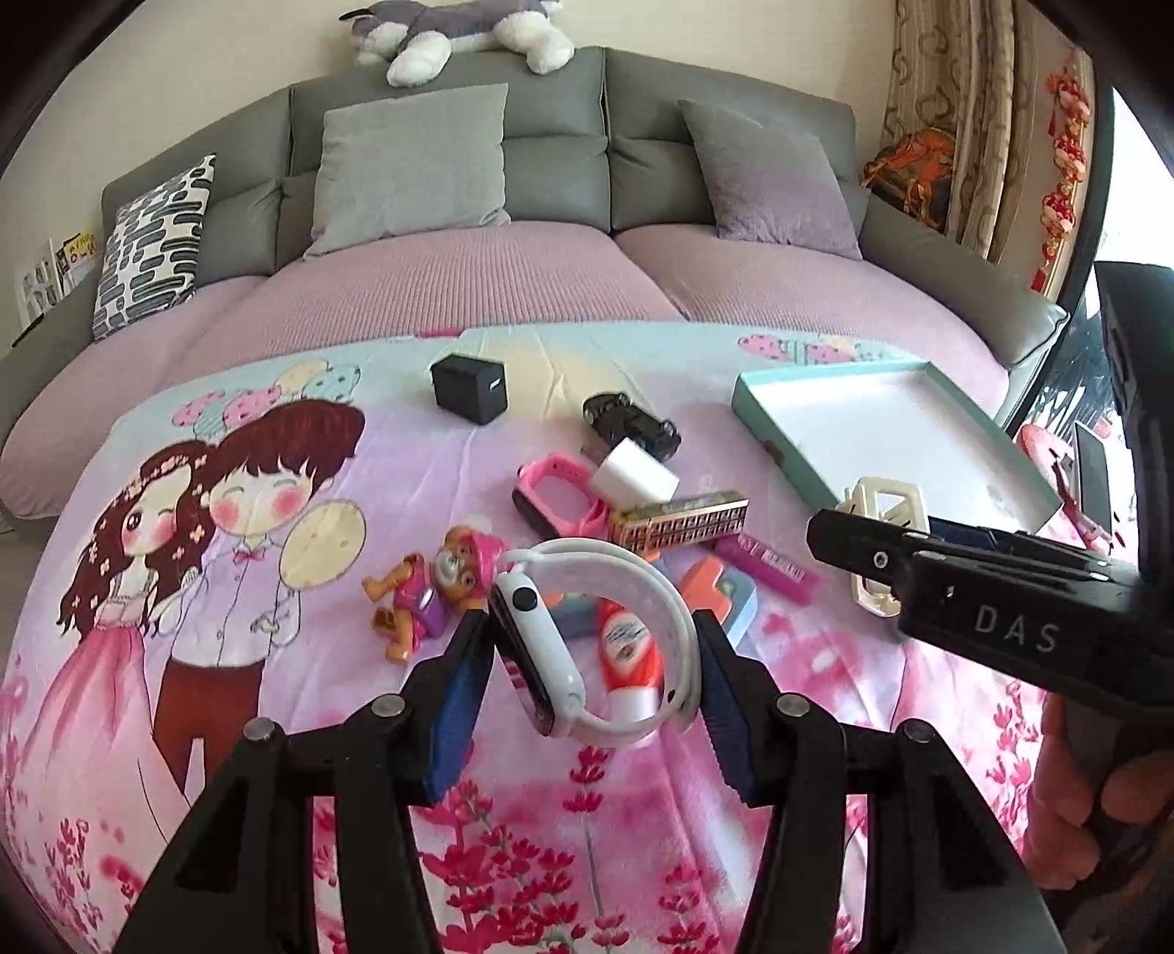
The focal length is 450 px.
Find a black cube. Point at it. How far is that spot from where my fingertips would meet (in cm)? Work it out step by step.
Where the fingertips would meet: pixel (584, 622), depth ~ 13.1 cm
Black cube: pixel (470, 385), depth ~ 30.0 cm
Forward = object depth - fingertip depth = 30.0 - 13.1 = 16.9 cm
Right of the fingertips ~ -8.0 cm
Down from the fingertips ~ -11.8 cm
Straight-line distance = sqrt(forward**2 + right**2 + down**2) = sqrt(16.9**2 + (-8.0)**2 + (-11.8)**2) = 22.1 cm
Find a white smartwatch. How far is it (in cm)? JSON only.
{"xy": [572, 564], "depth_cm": 11.9}
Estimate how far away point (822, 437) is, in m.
0.326
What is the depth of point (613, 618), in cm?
16.6
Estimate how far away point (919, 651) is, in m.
0.206
